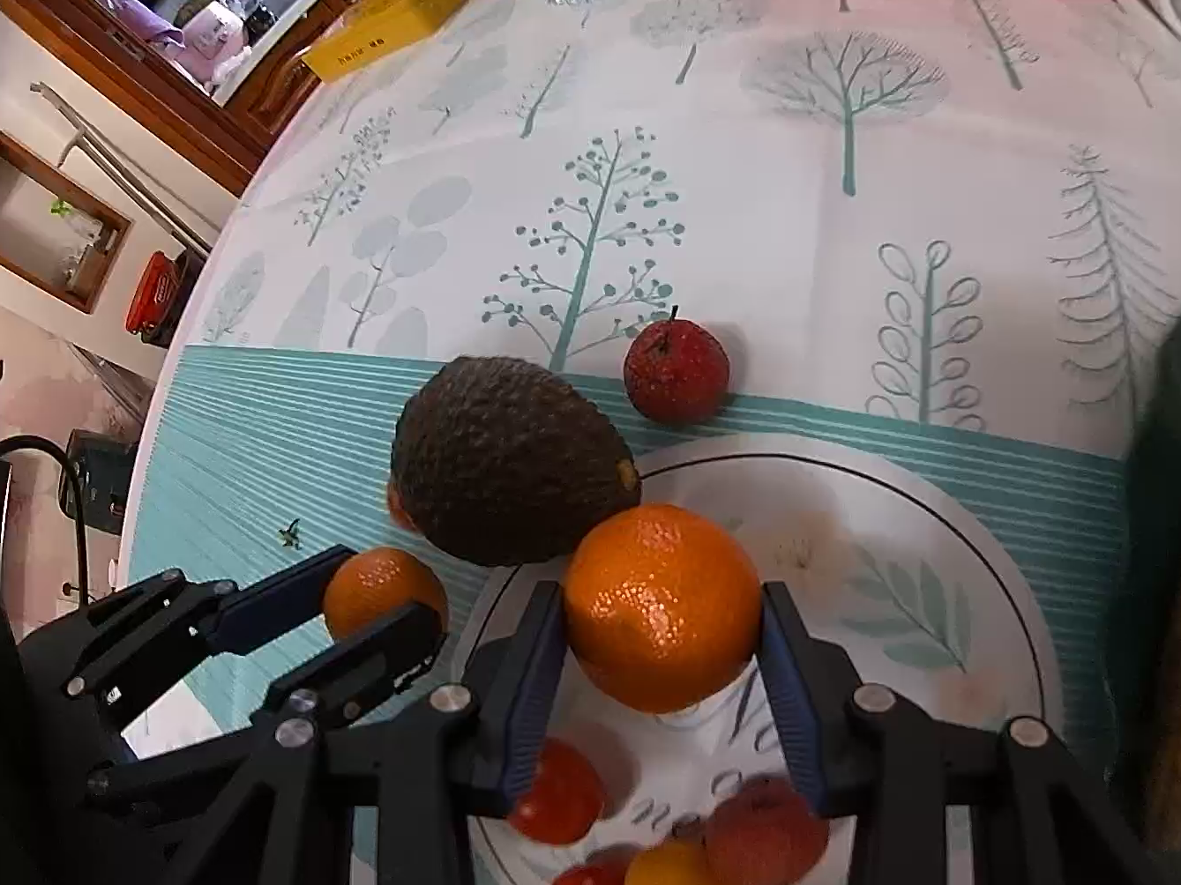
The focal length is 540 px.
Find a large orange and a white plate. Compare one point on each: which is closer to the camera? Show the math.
Large orange: at (660, 586), depth ≈ 10.1 cm
White plate: at (890, 570), depth ≈ 14.3 cm
Depths: 10.1 < 14.3
Closer: large orange
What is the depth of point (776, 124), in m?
0.198
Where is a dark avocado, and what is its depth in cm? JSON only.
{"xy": [508, 466], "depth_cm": 13.6}
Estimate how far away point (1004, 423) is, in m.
0.143
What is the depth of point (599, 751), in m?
0.152
